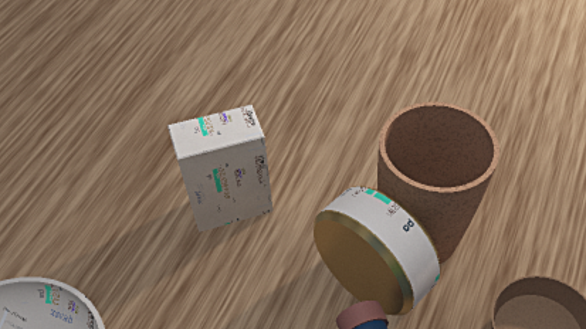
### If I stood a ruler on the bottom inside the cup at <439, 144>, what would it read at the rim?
95 mm.

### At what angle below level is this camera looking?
50 deg.

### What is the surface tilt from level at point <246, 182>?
90 deg.

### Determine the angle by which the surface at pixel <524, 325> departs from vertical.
90 deg.

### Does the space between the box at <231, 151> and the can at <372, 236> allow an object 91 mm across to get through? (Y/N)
N.

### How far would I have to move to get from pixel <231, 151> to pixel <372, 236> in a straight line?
112 mm.

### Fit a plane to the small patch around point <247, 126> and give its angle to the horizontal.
0 deg.

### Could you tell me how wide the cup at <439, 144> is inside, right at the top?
66 mm.

